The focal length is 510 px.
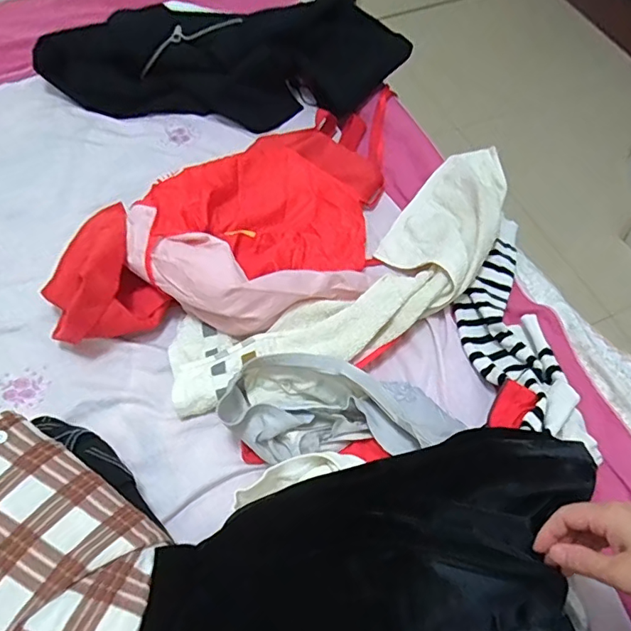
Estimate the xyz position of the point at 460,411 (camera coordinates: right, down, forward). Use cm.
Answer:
(18.4, 12.2, 62.7)

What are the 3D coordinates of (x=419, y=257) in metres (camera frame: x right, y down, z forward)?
(0.155, -0.082, 0.752)

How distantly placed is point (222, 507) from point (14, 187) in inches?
24.88

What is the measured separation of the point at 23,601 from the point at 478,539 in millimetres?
390

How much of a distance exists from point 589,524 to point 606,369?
0.38 meters

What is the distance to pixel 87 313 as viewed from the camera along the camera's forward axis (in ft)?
2.17

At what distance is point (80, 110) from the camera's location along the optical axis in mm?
972

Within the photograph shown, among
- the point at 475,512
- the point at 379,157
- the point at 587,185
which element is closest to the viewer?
the point at 475,512

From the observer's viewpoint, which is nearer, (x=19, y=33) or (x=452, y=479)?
(x=452, y=479)

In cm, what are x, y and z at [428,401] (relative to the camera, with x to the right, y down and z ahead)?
(13.1, 10.0, 57.6)

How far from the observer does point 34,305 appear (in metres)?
0.76

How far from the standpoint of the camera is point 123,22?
1008 millimetres

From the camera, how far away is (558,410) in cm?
55.9

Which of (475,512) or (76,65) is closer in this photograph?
(475,512)

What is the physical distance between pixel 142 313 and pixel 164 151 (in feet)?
1.18

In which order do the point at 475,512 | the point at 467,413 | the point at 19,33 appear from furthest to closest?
1. the point at 19,33
2. the point at 467,413
3. the point at 475,512

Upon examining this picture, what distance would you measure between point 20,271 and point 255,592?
617 millimetres

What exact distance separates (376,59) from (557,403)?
71.5 cm

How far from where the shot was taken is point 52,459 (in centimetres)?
52.1

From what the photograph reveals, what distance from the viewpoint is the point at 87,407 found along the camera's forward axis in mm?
654

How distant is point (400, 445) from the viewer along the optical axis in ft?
1.74

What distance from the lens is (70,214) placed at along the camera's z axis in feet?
2.85

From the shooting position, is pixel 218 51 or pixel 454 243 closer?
pixel 454 243
